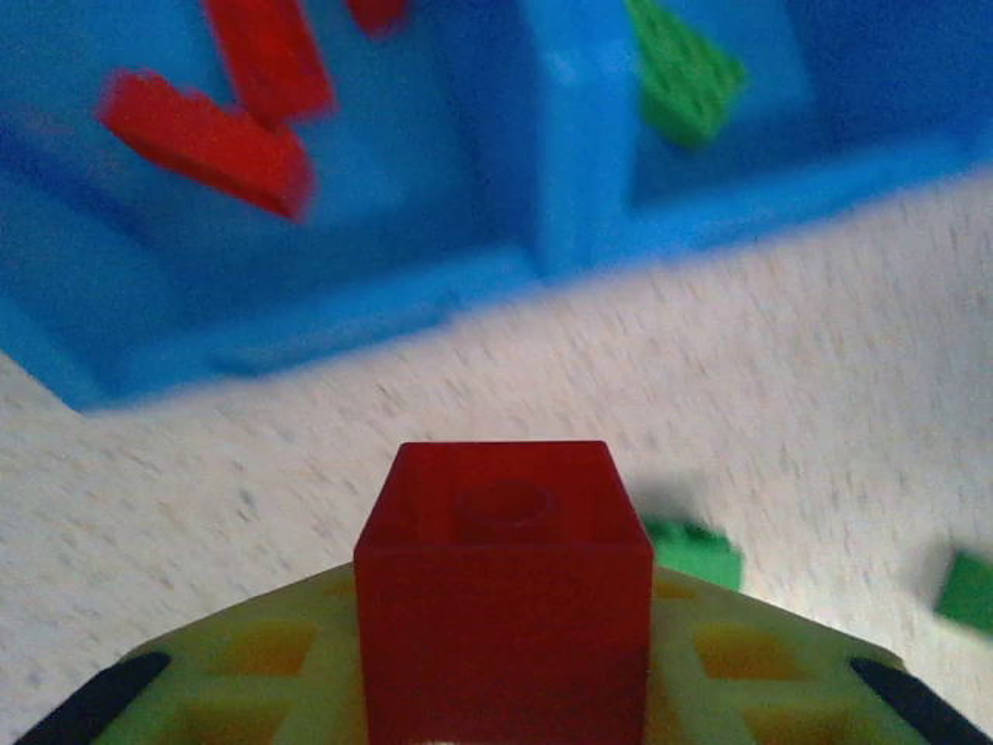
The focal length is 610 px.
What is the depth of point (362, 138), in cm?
23.6
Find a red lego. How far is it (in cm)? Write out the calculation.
Pixel: (532, 655)
Edge pixels: (357, 593), (650, 593)
Size in the image = 650 - 357 = 293 px
Real size ≈ 3.1 cm
Distance from the camera = focal length × real size / size in the image = 610 × 3.1 / 293 = 6.5 cm
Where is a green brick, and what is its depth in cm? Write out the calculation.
Pixel: (967, 596)
Edge pixels: (963, 623), (984, 560)
Size in the image = √((984 - 963)² + (623 - 560)²) = 66 px
Real size ≈ 2.7 cm
Distance from the camera = focal length × real size / size in the image = 610 × 2.7 / 66 = 25.0 cm
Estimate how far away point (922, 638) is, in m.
0.245
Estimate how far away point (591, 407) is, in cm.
24.0
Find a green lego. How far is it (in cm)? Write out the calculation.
Pixel: (691, 81)
Edge pixels: (642, 108), (697, 33)
Size in the image = √((697 - 642)² + (108 - 33)²) = 93 px
Real size ≈ 3.6 cm
Distance from the camera = focal length × real size / size in the image = 610 × 3.6 / 93 = 23.6 cm
